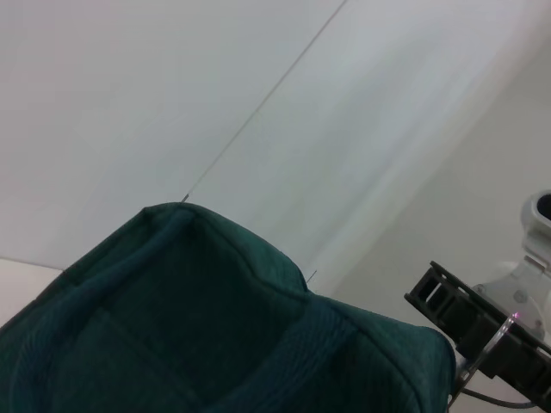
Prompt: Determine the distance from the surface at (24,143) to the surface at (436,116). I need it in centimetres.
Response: Looks like 104.9 cm.

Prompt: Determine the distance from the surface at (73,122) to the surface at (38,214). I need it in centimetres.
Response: Looks like 10.2 cm.

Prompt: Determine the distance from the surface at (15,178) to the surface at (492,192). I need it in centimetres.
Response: Looks like 145.1 cm.

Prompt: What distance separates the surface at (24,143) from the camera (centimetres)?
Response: The camera is 43.6 cm from the surface at (24,143).

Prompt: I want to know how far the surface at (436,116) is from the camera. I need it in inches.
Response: Looks like 50.2 in.

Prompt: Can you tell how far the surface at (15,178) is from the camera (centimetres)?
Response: I'd estimate 45.3 cm.

